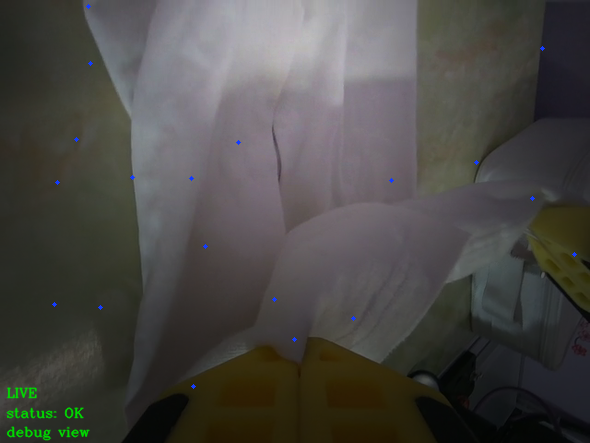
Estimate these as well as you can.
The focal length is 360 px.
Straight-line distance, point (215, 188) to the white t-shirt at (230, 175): 0.4 in.
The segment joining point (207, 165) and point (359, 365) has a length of 5.3 in.
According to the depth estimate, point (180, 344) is 7.6 in from the camera.
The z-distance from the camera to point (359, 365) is 3.0 in.
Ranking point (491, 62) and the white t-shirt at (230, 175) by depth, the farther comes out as point (491, 62).
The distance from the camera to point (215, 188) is 7.5 in.
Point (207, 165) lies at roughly 7.2 in from the camera.
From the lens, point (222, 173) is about 7.5 in away.
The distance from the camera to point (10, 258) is 5.6 in.
